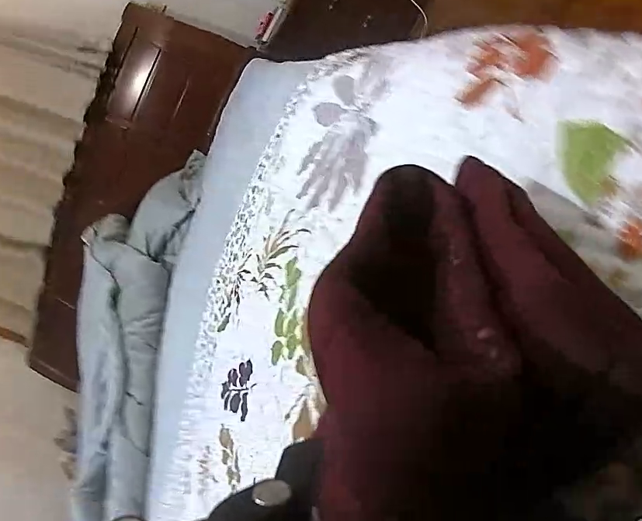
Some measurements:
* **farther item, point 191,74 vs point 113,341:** point 191,74
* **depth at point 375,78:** 0.4m
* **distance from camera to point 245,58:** 1.7m
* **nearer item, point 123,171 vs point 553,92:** point 553,92
